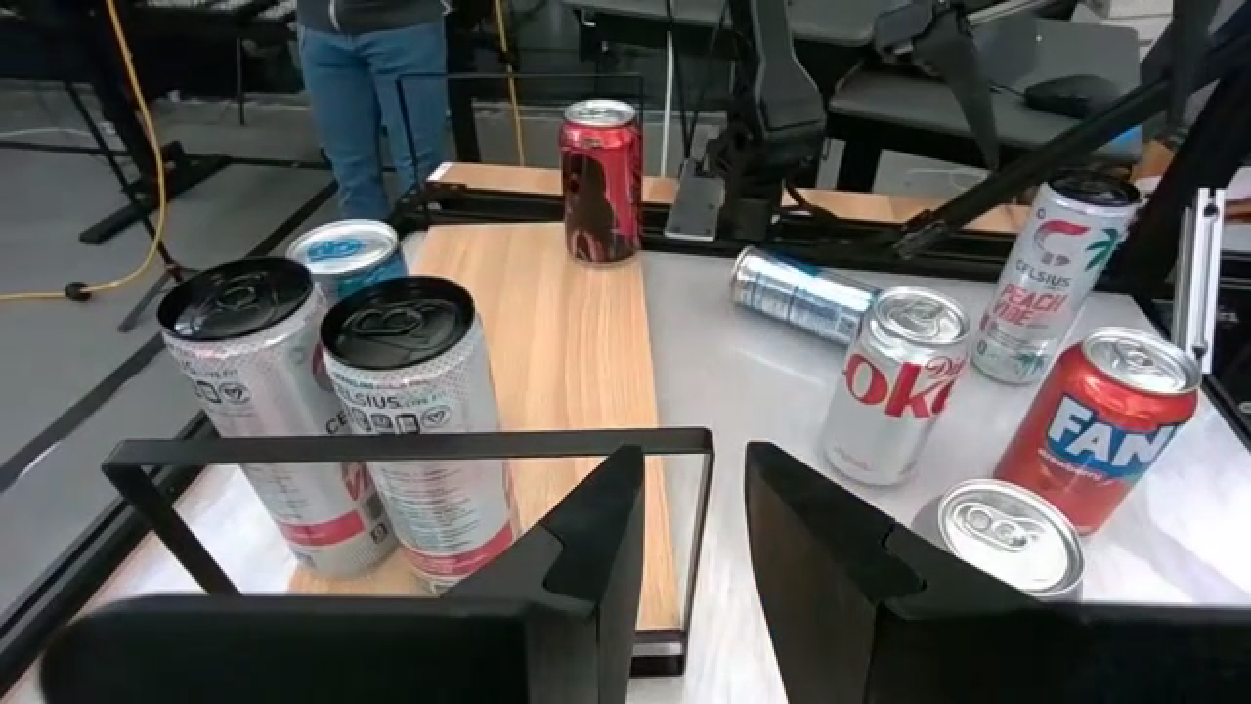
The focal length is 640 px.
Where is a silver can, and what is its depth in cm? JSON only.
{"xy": [909, 345], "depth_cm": 34.6}
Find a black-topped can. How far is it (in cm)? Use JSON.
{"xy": [401, 331], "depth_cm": 22.0}
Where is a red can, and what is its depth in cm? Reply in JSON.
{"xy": [1119, 394], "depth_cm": 31.9}
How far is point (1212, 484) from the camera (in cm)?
41.9
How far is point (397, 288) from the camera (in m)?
0.237
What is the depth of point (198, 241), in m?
2.306
